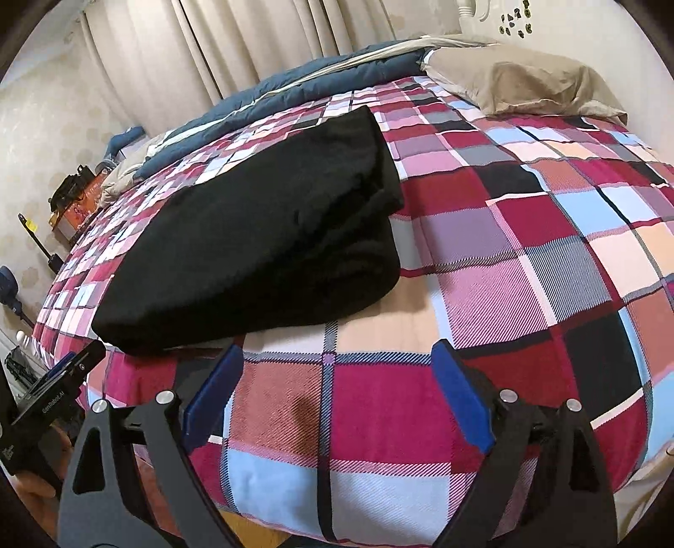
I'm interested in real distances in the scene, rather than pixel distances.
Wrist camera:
(1) What's the length of the vector from the spot at pixel (334, 263) to the spot at pixel (308, 200)? No need to be exact.
Solution: 4 cm
(2) Depth check: is the spot at pixel (175, 246) in front of the spot at pixel (189, 178) from the camera's point of view? Return a boolean.
Solution: true
(3) How far apart, point to point, are the spot at pixel (329, 387) and the spot at pixel (407, 337)? No need to be exact.
Solution: 5 cm
(4) Estimate how far from the lens the spot at pixel (329, 387) is. No need to be exact.
Solution: 13 cm
(5) How much is the distance from the spot at pixel (175, 246) to the spot at pixel (313, 337)? No need to be exact.
Solution: 14 cm
(6) From this vantage point, how far off is the spot at pixel (308, 200)? No need to be exact.
Solution: 14 cm
(7) Less than 30 cm between the lens and the spot at pixel (334, 263)? Return a boolean.
Solution: true
(8) Looking at this photo, what's the depth of the spot at pixel (313, 337)? No need to be exact.
Solution: 16 cm
